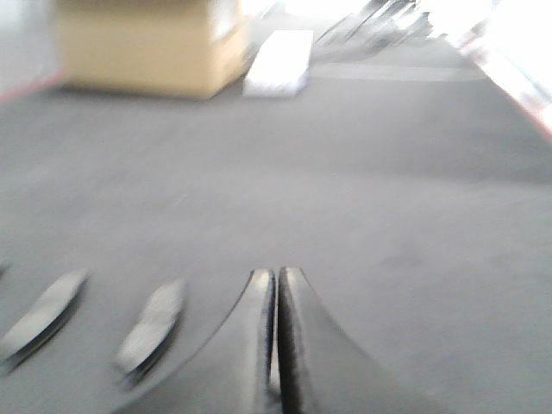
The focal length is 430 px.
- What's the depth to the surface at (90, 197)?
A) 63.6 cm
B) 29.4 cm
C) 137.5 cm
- A) 63.6 cm
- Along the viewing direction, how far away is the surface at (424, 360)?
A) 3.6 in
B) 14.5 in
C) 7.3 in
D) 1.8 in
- B) 14.5 in
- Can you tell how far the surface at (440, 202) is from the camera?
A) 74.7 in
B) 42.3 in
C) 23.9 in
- C) 23.9 in
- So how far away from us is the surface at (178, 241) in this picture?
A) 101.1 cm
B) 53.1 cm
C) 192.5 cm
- B) 53.1 cm
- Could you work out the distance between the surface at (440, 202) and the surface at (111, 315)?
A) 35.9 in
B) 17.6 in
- B) 17.6 in
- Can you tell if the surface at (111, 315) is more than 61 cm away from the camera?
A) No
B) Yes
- A) No
